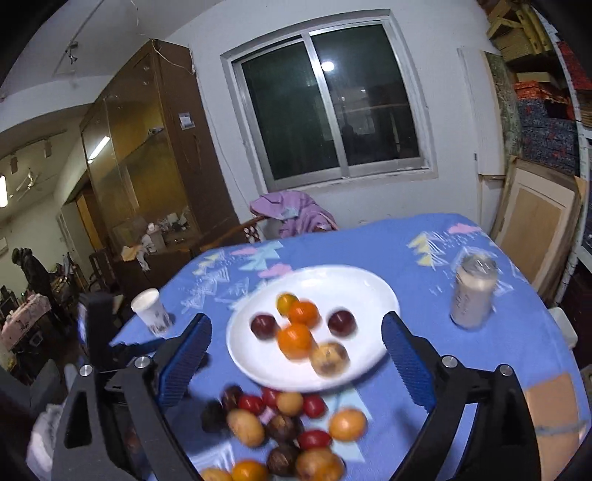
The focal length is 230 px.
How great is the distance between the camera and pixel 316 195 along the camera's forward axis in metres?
1.42

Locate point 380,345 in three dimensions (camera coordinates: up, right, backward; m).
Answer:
(-0.112, 0.100, -0.249)

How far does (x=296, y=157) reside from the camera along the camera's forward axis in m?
1.47

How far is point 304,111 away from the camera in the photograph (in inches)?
50.89

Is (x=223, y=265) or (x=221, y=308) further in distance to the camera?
(x=223, y=265)

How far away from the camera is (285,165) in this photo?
152.2cm

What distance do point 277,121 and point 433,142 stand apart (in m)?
1.02

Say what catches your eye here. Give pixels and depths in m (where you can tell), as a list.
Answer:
- brown card (555, 410)
- white plate (370, 288): 0.358 m
- yellow fruit (286, 301): 0.357 m
- drink can (473, 292): 0.214 m
- paper cup (151, 310): 0.379 m
- speckled tan fruit (329, 359): 0.240 m

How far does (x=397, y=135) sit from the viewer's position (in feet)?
3.95

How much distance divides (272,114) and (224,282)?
1.31 metres

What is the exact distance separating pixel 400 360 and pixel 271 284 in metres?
0.35

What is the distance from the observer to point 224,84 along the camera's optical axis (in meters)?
1.16

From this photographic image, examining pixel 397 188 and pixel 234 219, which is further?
pixel 234 219

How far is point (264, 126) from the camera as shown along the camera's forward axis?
4.637 ft

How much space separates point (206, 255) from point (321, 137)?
108.2cm

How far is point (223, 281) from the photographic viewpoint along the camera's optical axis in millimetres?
553

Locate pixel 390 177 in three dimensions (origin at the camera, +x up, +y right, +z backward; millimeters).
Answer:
(462, 566, -1262)

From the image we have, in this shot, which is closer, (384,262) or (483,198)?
(384,262)
